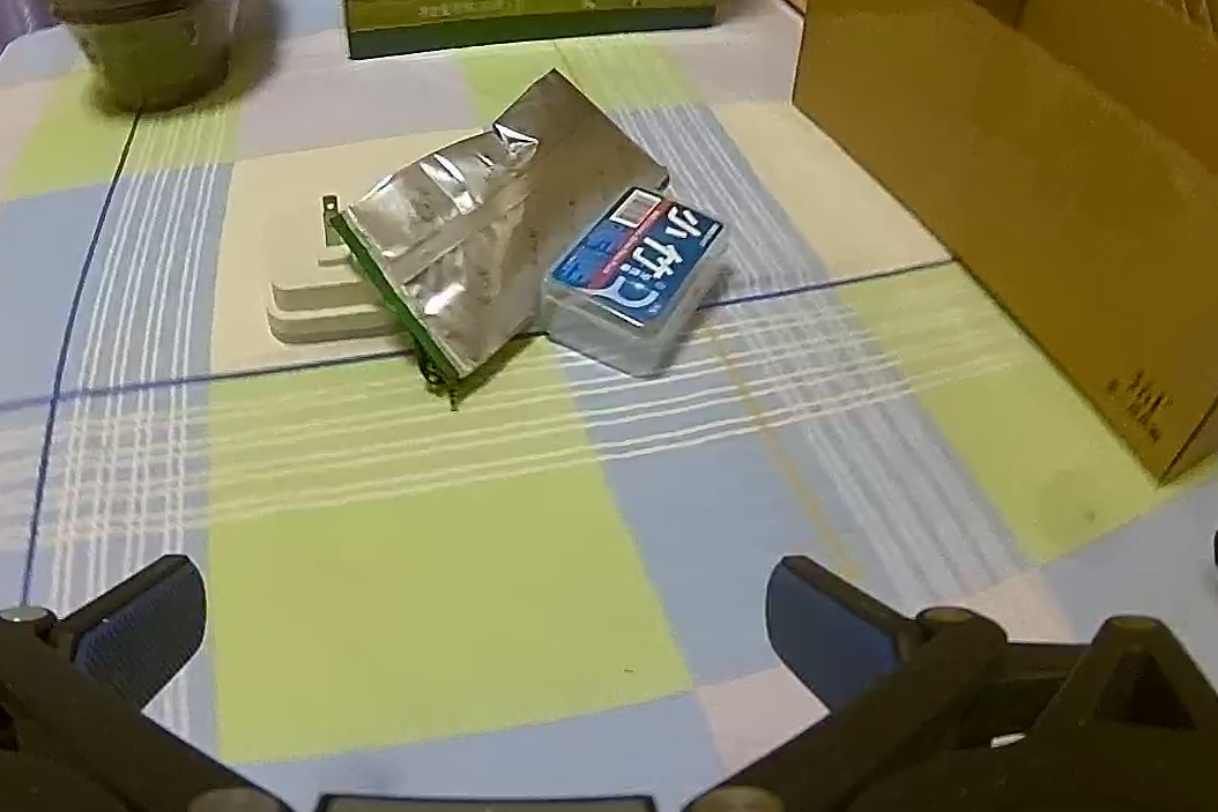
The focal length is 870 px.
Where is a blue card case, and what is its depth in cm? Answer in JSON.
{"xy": [638, 280], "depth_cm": 34.9}
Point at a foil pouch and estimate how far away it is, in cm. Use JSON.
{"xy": [470, 233], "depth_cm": 35.0}
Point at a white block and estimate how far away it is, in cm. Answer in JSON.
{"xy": [303, 285], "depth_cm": 35.2}
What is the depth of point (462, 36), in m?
0.568
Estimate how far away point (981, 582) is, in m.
0.270
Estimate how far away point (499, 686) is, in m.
0.253
